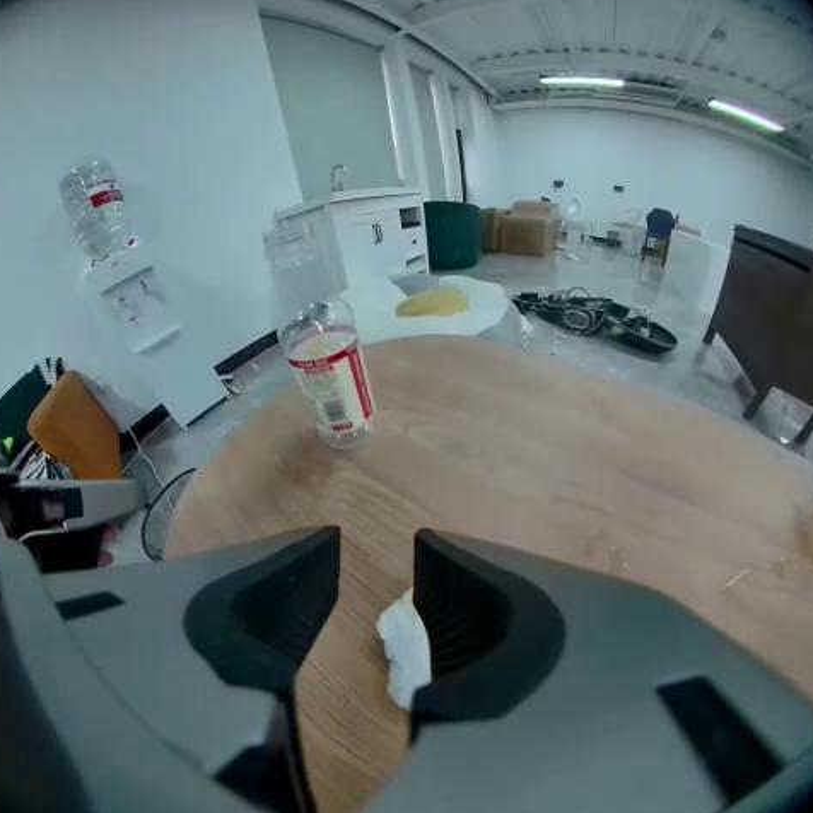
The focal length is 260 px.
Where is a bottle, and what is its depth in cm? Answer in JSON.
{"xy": [318, 332], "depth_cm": 18.1}
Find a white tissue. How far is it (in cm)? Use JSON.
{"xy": [402, 629], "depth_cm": 12.5}
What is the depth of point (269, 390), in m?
1.22
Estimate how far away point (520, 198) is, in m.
3.61
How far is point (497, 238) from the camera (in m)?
2.74
